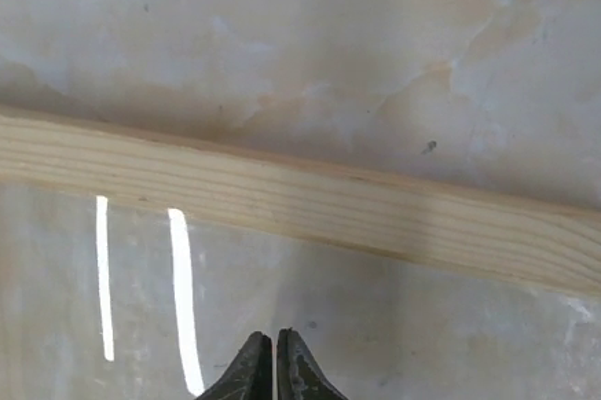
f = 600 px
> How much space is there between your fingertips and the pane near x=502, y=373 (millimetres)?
58
